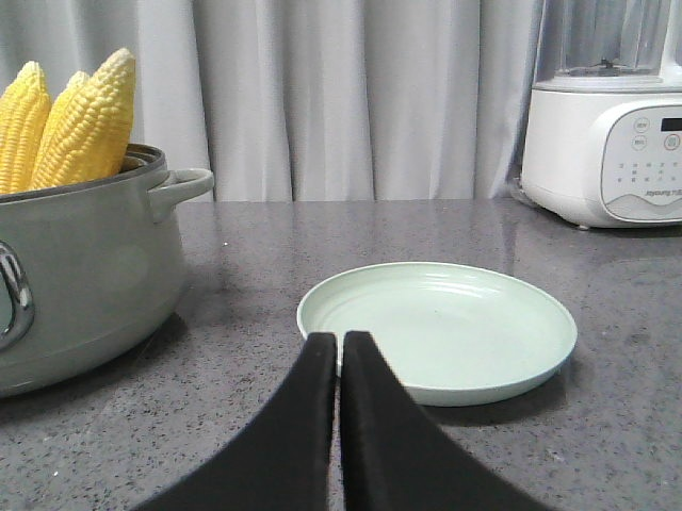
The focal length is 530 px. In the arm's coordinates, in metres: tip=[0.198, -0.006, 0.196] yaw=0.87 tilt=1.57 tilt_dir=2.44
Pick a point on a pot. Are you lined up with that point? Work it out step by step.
Pot: pixel (93, 263)
Where the gripper would land, going straight down: below the image
Error right in the image: about -0.153 m
Error up in the image: about 0.201 m
Image right, in the arm's axes = (cos(yaw), sin(yaw)) = (cos(0.87), sin(0.87)) = (0.645, 0.764)
Image up, in the arm's axes = (-sin(yaw), cos(yaw)) = (-0.764, 0.645)
Move = error right * image right + error up * image up = -0.153 * (0.645, 0.764) + 0.201 * (-0.764, 0.645) = (-0.252, 0.013) m
New position = tip + move = (0.198, -0.006) + (-0.252, 0.013) = (-0.054, 0.007) m
Length of the move = sqrt((-0.252)^2 + 0.013^2) = 0.252 m
Lined up (within 0.02 m)? 0.252 >= 0.02, so no
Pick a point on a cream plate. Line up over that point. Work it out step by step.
Cream plate: pixel (465, 334)
Where the gripper would land, going straight down: below the image
Error right in the image: about 0.092 m
Error up in the image: about 0.241 m
Image right, in the arm's axes = (cos(yaw), sin(yaw)) = (cos(0.87), sin(0.87)) = (0.645, 0.764)
Image up, in the arm's axes = (-sin(yaw), cos(yaw)) = (-0.764, 0.645)
Move = error right * image right + error up * image up = 0.092 * (0.645, 0.764) + 0.241 * (-0.764, 0.645) = (-0.125, 0.226) m
New position = tip + move = (0.198, -0.006) + (-0.125, 0.226) = (0.073, 0.220) m
Length of the move = sqrt((-0.125)^2 + 0.226^2) = 0.258 m
Already lined up (within 0.02 m)? 0.258 >= 0.02, so no
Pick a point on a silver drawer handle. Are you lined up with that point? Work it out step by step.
Silver drawer handle: pixel (11, 268)
Where the gripper would land, going straight down: below the image
Error right in the image: about -0.183 m
Error up in the image: about 0.170 m
Image right, in the arm's axes = (cos(yaw), sin(yaw)) = (cos(0.87), sin(0.87)) = (0.645, 0.764)
Image up, in the arm's axes = (-sin(yaw), cos(yaw)) = (-0.764, 0.645)
Move = error right * image right + error up * image up = -0.183 * (0.645, 0.764) + 0.170 * (-0.764, 0.645) = (-0.248, -0.030) m
New position = tip + move = (0.198, -0.006) + (-0.248, -0.030) = (-0.050, -0.036) m
Length of the move = sqrt((-0.248)^2 + (-0.030)^2) = 0.250 m
Lined up (within 0.02 m)? 0.250 >= 0.02, so no
